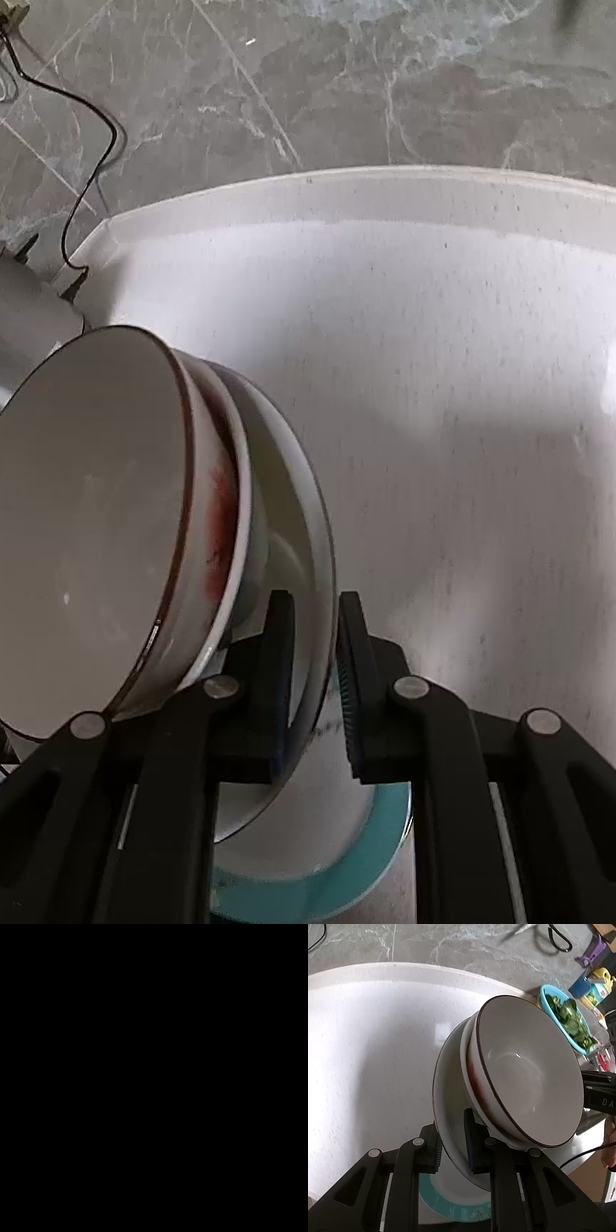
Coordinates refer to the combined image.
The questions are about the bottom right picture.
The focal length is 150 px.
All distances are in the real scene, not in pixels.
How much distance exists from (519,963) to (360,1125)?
0.662m

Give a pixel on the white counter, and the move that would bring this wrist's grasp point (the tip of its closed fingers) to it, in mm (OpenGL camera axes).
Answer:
[364,1042], offset (-218, 114, -151)

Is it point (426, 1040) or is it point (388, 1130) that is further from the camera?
point (426, 1040)

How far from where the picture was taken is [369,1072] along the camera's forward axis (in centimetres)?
26.5

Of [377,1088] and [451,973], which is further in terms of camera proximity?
[451,973]

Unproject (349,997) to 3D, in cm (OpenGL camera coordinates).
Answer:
(-34.7, 25.0, -30.3)

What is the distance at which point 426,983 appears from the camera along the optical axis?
1.399 feet

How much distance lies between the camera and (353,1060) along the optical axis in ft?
0.849

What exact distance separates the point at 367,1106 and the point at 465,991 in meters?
0.486

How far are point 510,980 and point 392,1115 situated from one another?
59.2 centimetres

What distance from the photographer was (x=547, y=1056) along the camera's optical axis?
0.497ft

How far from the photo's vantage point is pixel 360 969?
0.995 feet

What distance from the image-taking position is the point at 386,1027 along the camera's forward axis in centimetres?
31.6

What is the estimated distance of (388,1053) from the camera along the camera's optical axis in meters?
0.295

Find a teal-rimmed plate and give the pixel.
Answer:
[440,1204]

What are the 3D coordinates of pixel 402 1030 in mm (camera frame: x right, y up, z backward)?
(-146, 116, -328)

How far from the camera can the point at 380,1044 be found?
11.62 inches

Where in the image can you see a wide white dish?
(447,1078)

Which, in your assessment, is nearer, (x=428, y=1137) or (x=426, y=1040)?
(x=428, y=1137)

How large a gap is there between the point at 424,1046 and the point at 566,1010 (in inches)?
19.59
